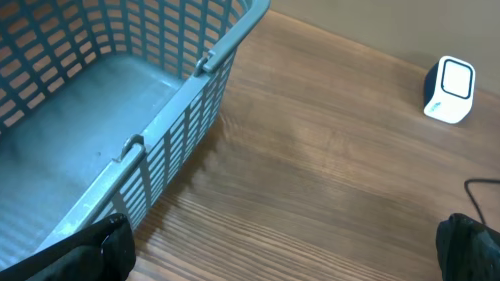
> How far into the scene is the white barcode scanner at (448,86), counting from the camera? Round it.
0.70 m
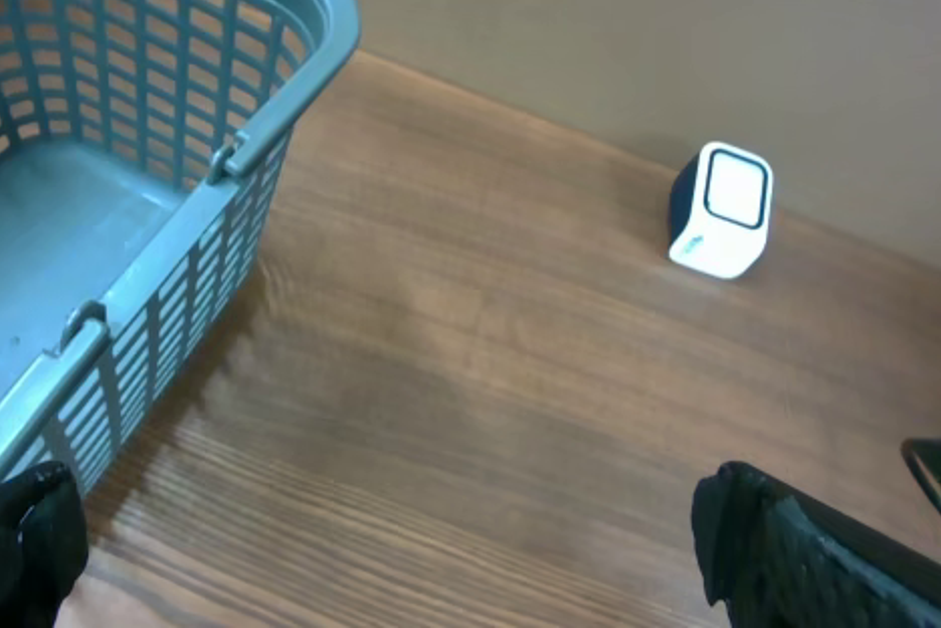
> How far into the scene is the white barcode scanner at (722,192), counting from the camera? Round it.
0.70 m
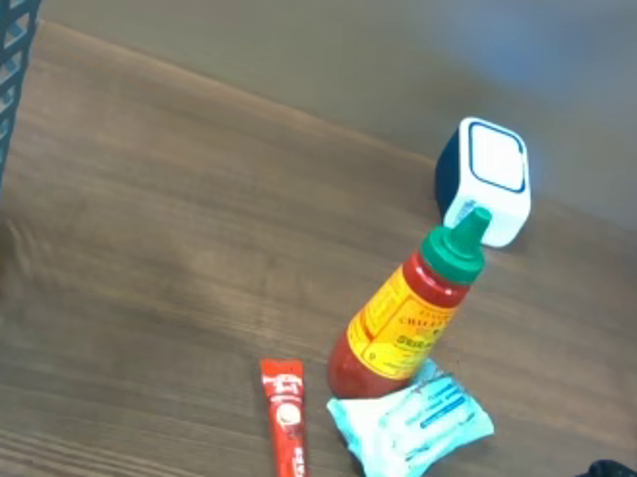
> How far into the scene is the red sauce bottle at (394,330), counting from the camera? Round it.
0.43 m
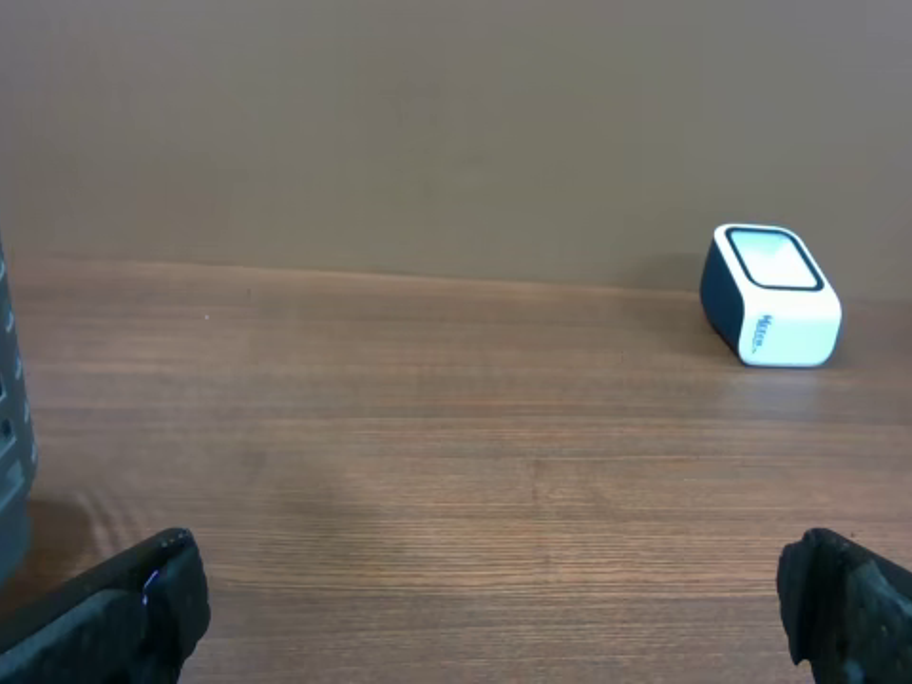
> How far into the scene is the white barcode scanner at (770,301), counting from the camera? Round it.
0.51 m
